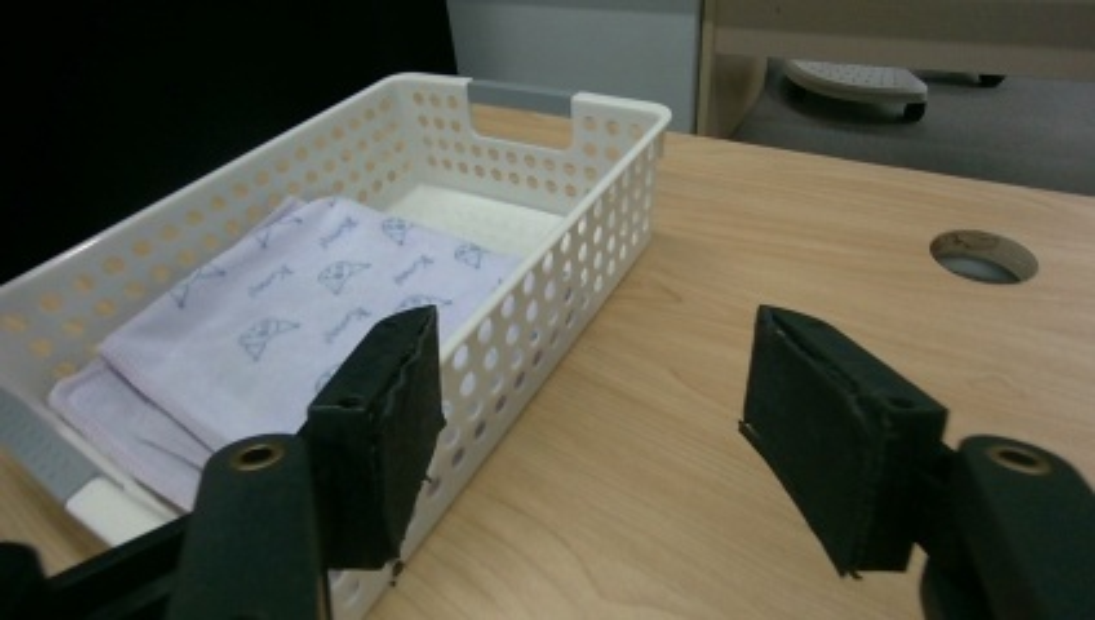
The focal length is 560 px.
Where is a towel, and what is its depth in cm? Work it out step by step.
Pixel: (225, 355)
Edge pixels: (118, 453), (423, 227)
Size in the image = √((423 - 118)² + (453 - 227)²) = 380 px
Real size ≈ 18.4 cm
Depth = focal length × real size / size in the image = 560 × 18.4 / 380 = 27.1 cm
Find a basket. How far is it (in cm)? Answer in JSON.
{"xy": [546, 202], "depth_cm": 37.7}
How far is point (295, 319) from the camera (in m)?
0.287
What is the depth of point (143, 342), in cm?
27.4
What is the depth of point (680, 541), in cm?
21.1
